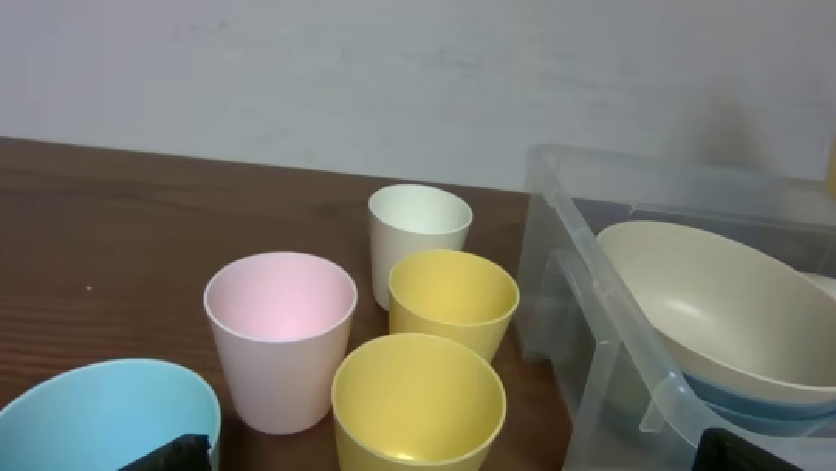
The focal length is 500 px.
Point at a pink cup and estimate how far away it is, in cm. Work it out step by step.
Position in the image: (279, 296)
Edges: (267, 252), (316, 422)
Size in the image = √((316 − 267)² + (422 − 252)²) = 177 px
Real size ≈ 9.9 cm
Distance from the camera = focal length × real size / size in the image = 500 × 9.9 / 177 = 28.0 cm
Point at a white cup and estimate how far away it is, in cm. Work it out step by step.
Position in the image: (420, 216)
Edges: (372, 247), (461, 244)
Size in the image = √((461 − 372)² + (247 − 244)²) = 89 px
Real size ≈ 6.4 cm
Distance from the camera = focal length × real size / size in the image = 500 × 6.4 / 89 = 36.0 cm
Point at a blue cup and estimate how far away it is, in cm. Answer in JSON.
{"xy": [110, 409], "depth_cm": 20.8}
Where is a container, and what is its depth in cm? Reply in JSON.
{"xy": [641, 417], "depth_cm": 19.7}
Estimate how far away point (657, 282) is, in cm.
37.5
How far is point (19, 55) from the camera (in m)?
0.496
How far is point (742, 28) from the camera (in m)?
0.542
